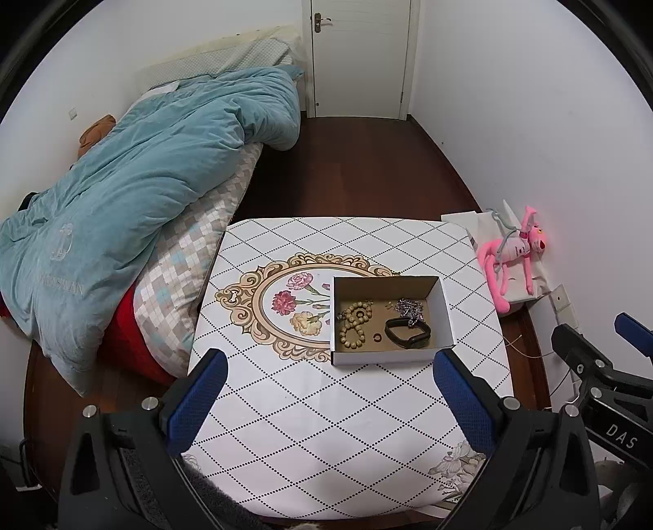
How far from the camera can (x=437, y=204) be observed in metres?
1.27

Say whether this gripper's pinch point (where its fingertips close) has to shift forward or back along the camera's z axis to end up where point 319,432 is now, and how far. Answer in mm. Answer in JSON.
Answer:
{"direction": "forward", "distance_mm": 185}

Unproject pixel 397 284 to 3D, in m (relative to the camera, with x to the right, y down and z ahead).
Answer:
(0.112, 0.013, 0.399)

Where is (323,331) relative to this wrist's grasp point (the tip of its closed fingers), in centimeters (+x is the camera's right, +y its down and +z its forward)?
(-0.9, 5.5, 27.7)

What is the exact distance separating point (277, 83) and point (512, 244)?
1.43 metres

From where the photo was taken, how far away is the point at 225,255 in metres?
0.50

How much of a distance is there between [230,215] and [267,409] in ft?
1.56

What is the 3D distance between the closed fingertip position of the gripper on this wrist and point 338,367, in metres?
0.27

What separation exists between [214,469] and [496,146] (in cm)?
146.4

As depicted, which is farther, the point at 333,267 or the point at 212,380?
the point at 333,267

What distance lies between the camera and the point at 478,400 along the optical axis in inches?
2.70

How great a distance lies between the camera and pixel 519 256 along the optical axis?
29.14 inches

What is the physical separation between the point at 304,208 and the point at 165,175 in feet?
2.81

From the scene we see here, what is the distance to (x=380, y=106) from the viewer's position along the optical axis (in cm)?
187.5

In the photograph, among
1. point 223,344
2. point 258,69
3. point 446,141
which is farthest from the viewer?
point 446,141

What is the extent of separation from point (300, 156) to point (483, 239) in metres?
1.24

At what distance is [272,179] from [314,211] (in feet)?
1.32

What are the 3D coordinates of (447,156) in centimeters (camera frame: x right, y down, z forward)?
(80.5, -82.1, 142.9)

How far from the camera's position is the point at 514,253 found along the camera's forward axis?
74.0 cm

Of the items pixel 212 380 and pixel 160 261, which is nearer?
pixel 212 380

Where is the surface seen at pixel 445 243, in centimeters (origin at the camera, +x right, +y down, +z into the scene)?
(26.2, -7.6, 51.4)

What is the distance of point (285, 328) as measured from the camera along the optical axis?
41.0 centimetres

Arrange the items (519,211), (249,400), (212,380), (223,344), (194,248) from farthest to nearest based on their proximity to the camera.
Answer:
(519,211), (194,248), (223,344), (249,400), (212,380)

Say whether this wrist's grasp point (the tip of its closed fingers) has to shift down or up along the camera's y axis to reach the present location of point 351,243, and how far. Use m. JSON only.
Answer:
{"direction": "up", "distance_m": 0.105}

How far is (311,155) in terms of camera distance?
1545mm

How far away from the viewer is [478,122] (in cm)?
95.7
